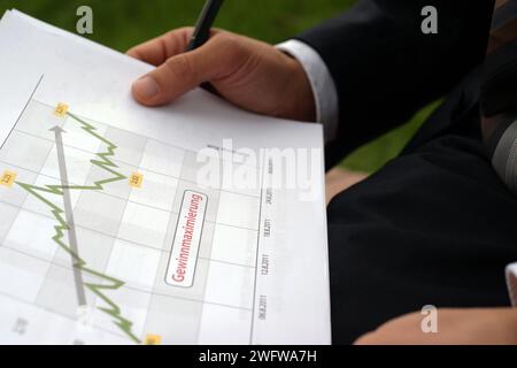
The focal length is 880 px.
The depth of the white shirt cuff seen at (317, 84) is 656 millimeters.
